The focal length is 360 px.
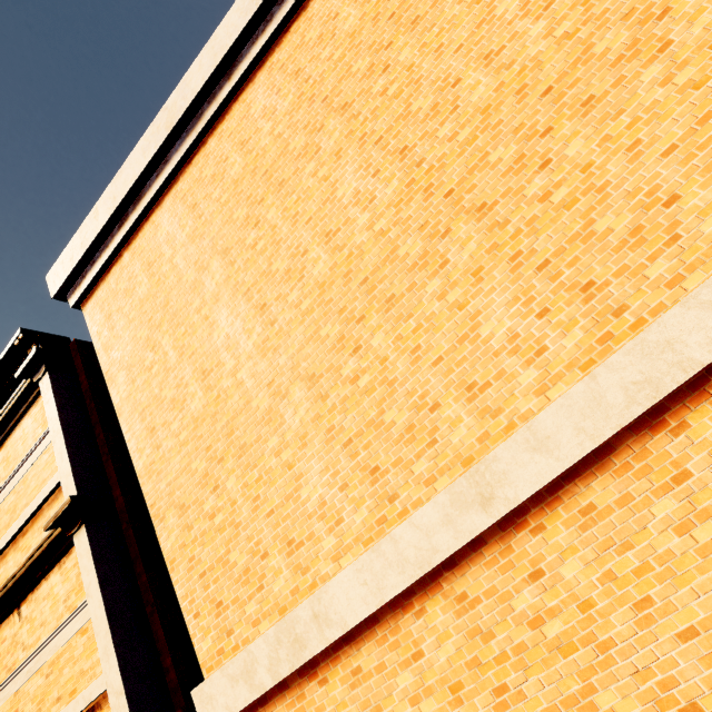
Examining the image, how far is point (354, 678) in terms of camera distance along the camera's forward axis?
2.99 metres

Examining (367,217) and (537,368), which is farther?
(367,217)

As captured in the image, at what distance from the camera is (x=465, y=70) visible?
358 centimetres

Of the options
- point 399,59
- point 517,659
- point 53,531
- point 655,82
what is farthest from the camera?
point 53,531

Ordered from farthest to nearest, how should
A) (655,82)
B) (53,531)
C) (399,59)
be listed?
(53,531)
(399,59)
(655,82)

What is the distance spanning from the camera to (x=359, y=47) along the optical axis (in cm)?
432

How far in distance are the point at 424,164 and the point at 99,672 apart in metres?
6.96

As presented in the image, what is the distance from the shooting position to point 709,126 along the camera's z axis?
101 inches

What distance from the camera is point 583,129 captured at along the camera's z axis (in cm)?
296

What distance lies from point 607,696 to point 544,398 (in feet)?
6.24

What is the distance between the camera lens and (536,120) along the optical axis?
124 inches

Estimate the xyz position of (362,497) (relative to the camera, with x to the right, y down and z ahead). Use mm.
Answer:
(56, 1296, 3252)

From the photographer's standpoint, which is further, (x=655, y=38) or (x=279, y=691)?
(x=279, y=691)

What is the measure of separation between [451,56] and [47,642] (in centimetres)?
878

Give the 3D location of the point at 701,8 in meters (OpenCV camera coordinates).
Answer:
(2.65, -2.67, 2.73)

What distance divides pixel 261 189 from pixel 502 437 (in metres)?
4.13

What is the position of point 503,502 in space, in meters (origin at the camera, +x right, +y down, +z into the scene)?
(1.09, 1.08, 2.64)

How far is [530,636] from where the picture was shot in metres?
2.50

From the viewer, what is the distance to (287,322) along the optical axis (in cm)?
404

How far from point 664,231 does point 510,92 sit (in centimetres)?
190

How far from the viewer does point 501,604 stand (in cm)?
261

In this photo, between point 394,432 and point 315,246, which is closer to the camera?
point 394,432

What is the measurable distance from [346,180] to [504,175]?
1.70 meters
